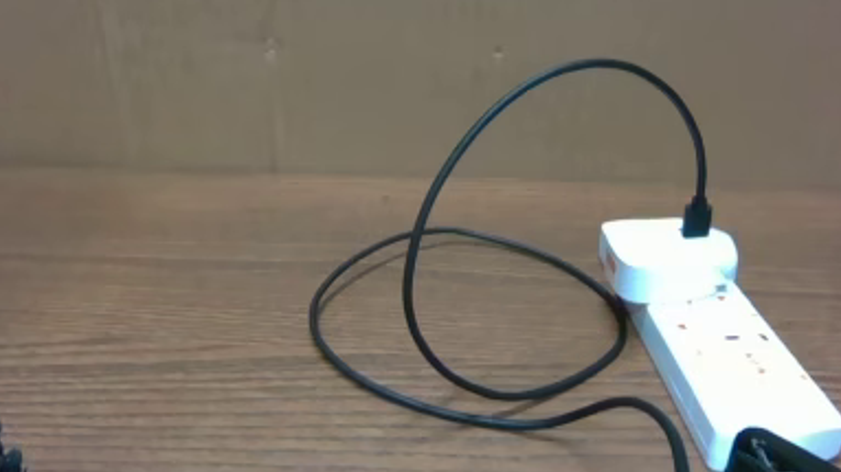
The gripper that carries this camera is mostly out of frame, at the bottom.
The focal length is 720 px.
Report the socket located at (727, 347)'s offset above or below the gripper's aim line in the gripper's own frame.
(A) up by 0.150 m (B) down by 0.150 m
(B)
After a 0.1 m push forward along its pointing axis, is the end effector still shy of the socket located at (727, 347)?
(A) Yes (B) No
(A)
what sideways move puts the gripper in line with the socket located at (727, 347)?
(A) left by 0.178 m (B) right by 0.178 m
(B)
